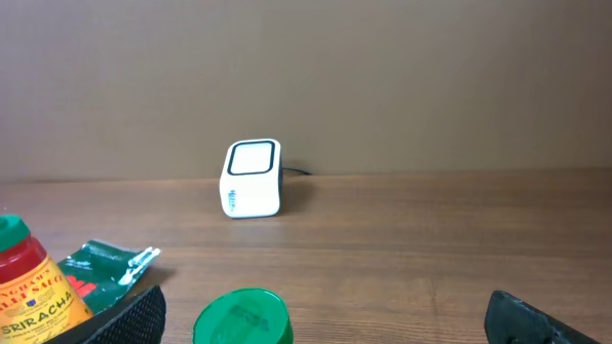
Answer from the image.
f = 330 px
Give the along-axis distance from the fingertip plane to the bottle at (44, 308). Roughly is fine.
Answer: 11 centimetres
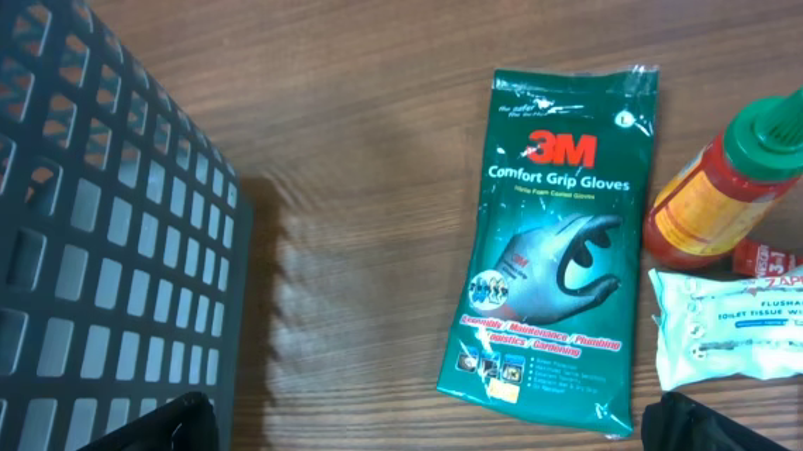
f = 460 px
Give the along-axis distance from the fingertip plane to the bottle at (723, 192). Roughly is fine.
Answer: 17 centimetres
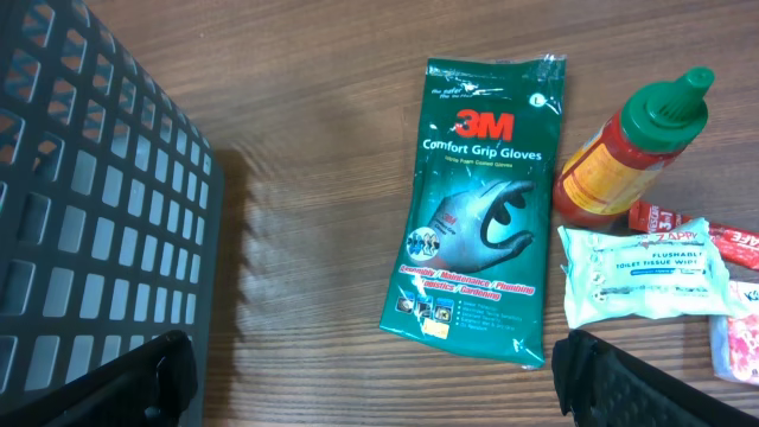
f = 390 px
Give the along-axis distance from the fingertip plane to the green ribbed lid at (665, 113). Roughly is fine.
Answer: 14 centimetres
